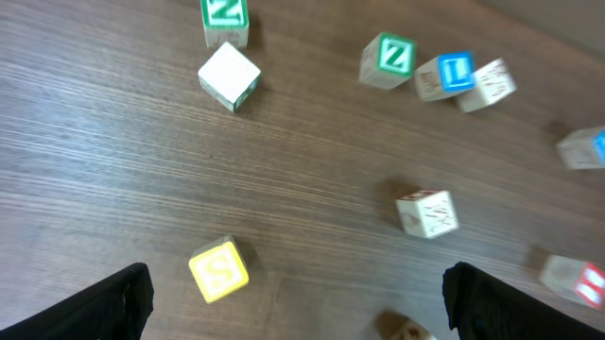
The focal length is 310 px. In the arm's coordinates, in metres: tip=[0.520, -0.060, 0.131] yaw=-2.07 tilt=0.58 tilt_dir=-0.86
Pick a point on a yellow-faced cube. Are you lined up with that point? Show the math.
Yellow-faced cube: pixel (217, 265)
Spot straight below the gripper: (259, 230)
Offset right in the picture: about -0.029 m
Offset up in the picture: about -0.019 m
Picture right, in the arm's axes = (cos(yaw), sin(yaw)) = (cos(-2.07), sin(-2.07)) = (-0.479, -0.878)
Picture up, in the arm's axes = (-sin(yaw), cos(yaw)) = (0.878, -0.479)
Move = offset right * picture right + offset up * picture up = -0.029 * (-0.479, -0.878) + (-0.019) * (0.878, -0.479) = (-0.003, 0.035) m
Goal = tip + move = (0.520, -0.060) + (-0.003, 0.035) = (0.517, -0.025) m
Length of the move = sqrt((-0.003)^2 + 0.035^2) = 0.035 m
Lined up (within 0.02 m)? 0.035 >= 0.02, so no
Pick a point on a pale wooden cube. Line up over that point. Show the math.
Pale wooden cube: pixel (427, 212)
Spot straight below the gripper: (259, 230)
Offset right in the picture: about 0.122 m
Offset up in the picture: about 0.013 m
Picture right, in the arm's axes = (cos(yaw), sin(yaw)) = (cos(-2.07), sin(-2.07)) = (-0.479, -0.878)
Picture up, in the arm's axes = (-sin(yaw), cos(yaw)) = (0.878, -0.479)
Move = offset right * picture right + offset up * picture up = 0.122 * (-0.479, -0.878) + 0.013 * (0.878, -0.479) = (-0.047, -0.113) m
Goal = tip + move = (0.520, -0.060) + (-0.047, -0.113) = (0.473, -0.173) m
Length of the move = sqrt((-0.047)^2 + (-0.113)^2) = 0.122 m
Lined up already (within 0.02 m)? 0.122 >= 0.02, so no
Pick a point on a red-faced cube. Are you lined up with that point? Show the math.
Red-faced cube: pixel (572, 277)
Spot straight below the gripper: (259, 230)
Offset right in the picture: about 0.268 m
Offset up in the picture: about -0.044 m
Picture right, in the arm's axes = (cos(yaw), sin(yaw)) = (cos(-2.07), sin(-2.07)) = (-0.479, -0.878)
Picture up, in the arm's axes = (-sin(yaw), cos(yaw)) = (0.878, -0.479)
Move = offset right * picture right + offset up * picture up = 0.268 * (-0.479, -0.878) + (-0.044) * (0.878, -0.479) = (-0.167, -0.214) m
Goal = tip + move = (0.520, -0.060) + (-0.167, -0.214) = (0.353, -0.274) m
Length of the move = sqrt((-0.167)^2 + (-0.214)^2) = 0.271 m
Lined up (within 0.02 m)? 0.271 >= 0.02, so no
